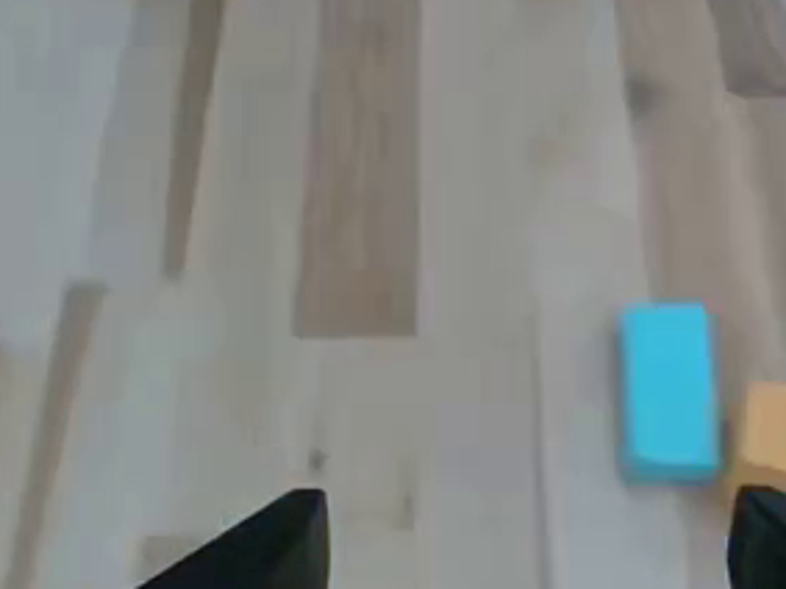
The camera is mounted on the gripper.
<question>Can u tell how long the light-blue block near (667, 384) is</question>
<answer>Probably 6.3 centimeters.</answer>
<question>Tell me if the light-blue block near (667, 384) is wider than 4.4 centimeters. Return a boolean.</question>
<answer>false</answer>
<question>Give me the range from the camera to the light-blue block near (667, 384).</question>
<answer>Its depth is about 29.9 centimeters.</answer>
